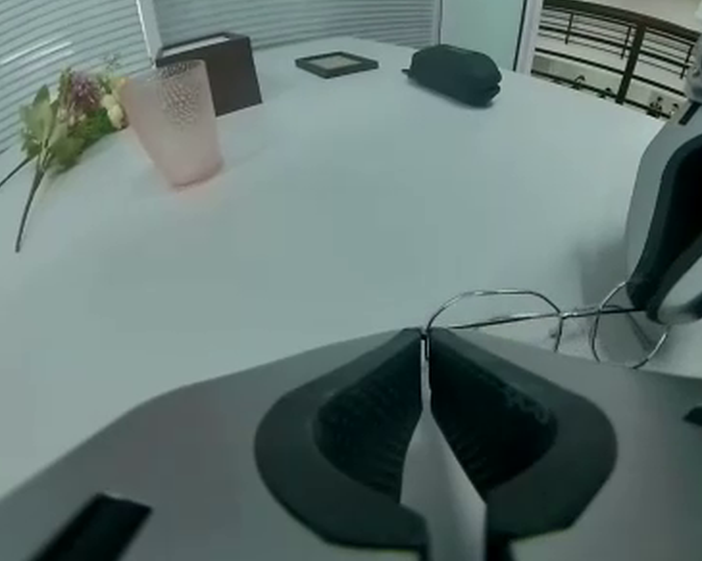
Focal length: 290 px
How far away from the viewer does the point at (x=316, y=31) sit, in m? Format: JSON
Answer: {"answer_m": 0.713}
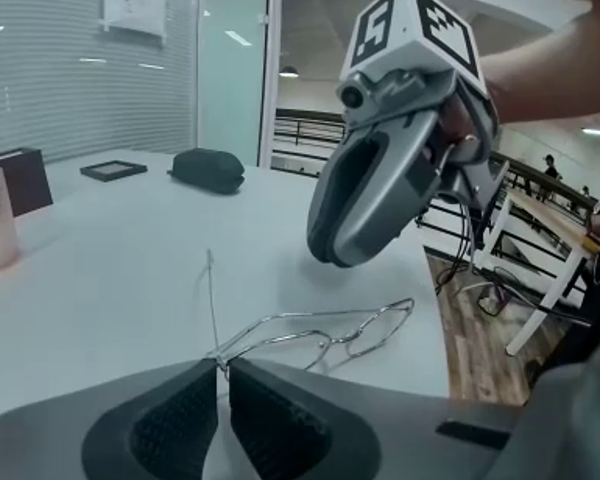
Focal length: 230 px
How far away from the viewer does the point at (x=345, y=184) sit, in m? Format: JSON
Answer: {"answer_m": 0.180}
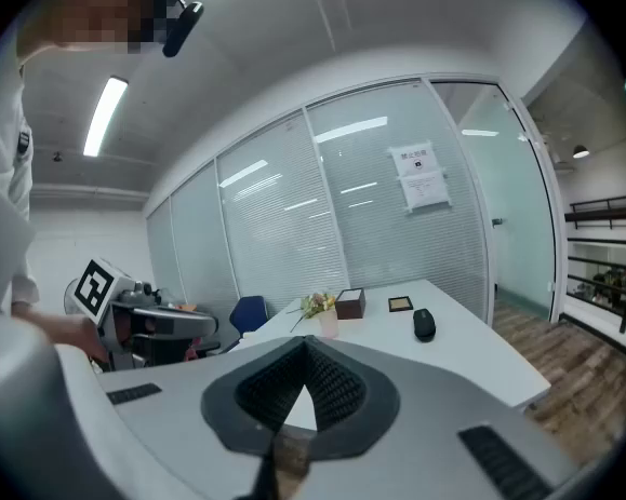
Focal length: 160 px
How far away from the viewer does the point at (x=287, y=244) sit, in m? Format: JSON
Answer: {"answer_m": 1.366}
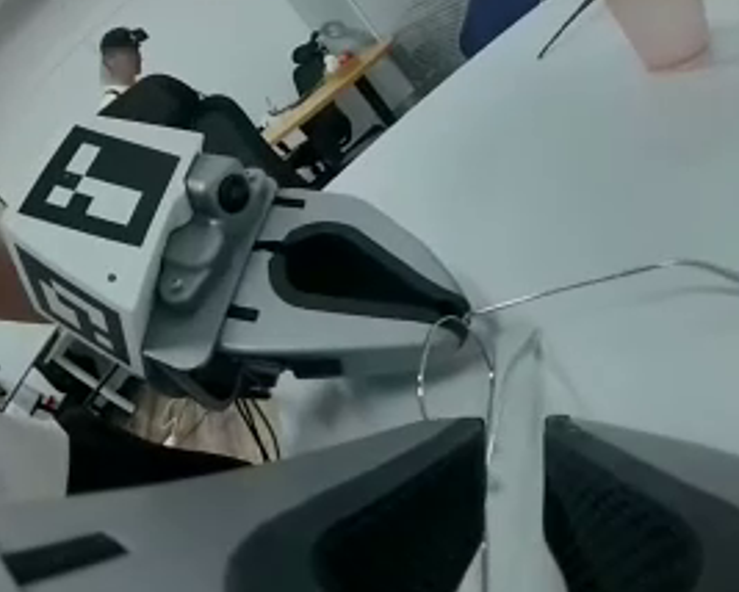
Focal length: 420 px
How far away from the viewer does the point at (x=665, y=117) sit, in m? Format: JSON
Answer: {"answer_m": 0.209}
